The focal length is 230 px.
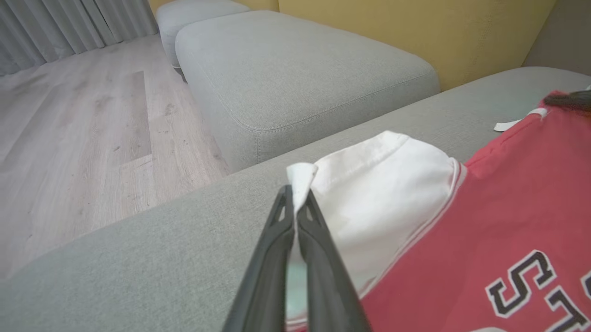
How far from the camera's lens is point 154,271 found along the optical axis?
206 millimetres

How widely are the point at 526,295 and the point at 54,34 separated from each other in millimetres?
3762

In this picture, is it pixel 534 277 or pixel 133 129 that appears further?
pixel 133 129

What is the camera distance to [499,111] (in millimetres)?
324

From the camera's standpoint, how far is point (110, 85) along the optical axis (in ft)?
5.156

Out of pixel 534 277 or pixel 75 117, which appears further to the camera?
pixel 75 117

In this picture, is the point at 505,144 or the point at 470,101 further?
the point at 470,101

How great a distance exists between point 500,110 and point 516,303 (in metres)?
0.301

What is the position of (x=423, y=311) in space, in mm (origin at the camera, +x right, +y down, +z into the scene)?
(90, 95, 153)

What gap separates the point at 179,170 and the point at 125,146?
0.384 metres

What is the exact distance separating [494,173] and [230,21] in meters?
1.135

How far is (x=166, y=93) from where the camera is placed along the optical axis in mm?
1382

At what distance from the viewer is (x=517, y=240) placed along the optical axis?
180 mm

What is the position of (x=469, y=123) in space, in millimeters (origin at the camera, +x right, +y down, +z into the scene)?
(245, -73, 309)

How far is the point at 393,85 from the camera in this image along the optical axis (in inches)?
19.97

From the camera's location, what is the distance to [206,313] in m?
0.173

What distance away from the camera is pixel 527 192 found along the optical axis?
0.205 metres
